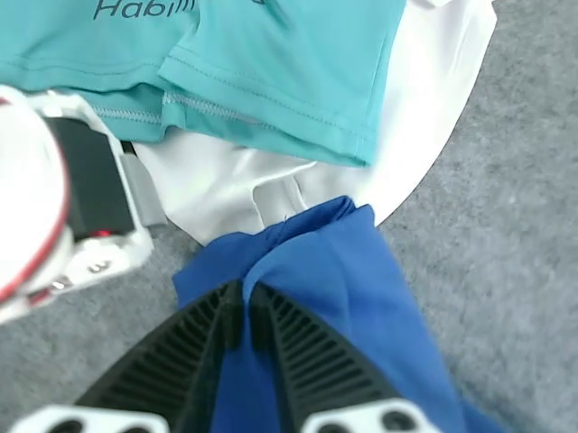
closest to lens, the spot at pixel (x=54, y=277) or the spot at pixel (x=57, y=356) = spot at pixel (x=54, y=277)
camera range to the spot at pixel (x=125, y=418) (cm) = 7.1
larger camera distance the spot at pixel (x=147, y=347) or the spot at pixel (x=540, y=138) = spot at pixel (x=540, y=138)
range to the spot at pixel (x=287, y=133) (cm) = 18.8
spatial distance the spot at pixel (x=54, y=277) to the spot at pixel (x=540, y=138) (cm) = 21.7
